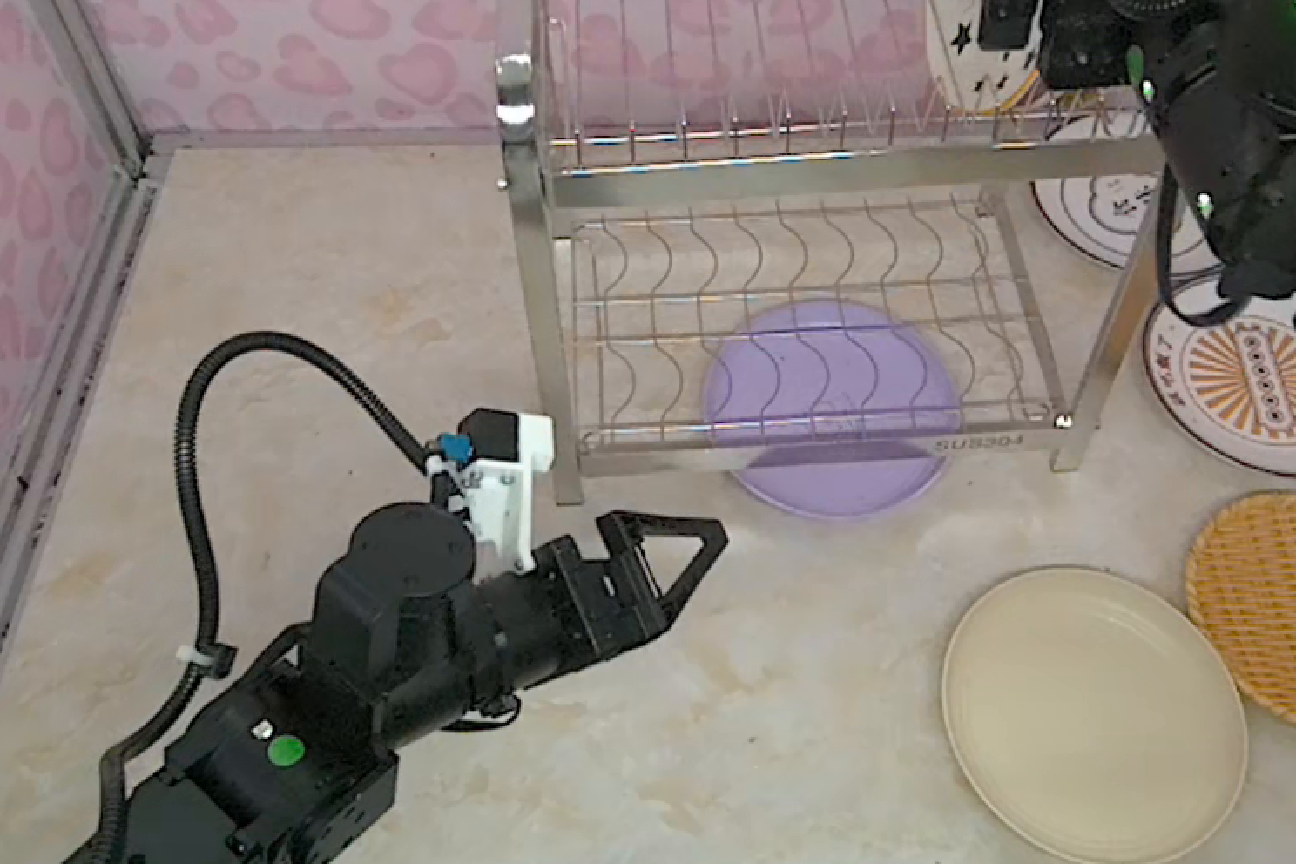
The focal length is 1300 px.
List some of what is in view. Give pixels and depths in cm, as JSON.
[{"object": "cream plain plate", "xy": [1087, 716], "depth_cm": 86.8}]
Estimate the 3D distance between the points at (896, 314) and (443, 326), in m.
0.375
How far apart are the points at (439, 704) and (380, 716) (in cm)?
4.8
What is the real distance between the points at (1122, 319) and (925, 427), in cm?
18.7
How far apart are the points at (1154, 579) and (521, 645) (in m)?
0.512
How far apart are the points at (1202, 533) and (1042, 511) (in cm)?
11.3
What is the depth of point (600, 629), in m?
0.652
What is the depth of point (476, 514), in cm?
69.5
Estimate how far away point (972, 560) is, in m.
0.955
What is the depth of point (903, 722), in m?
0.876
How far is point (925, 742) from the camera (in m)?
0.870
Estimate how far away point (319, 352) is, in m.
0.701
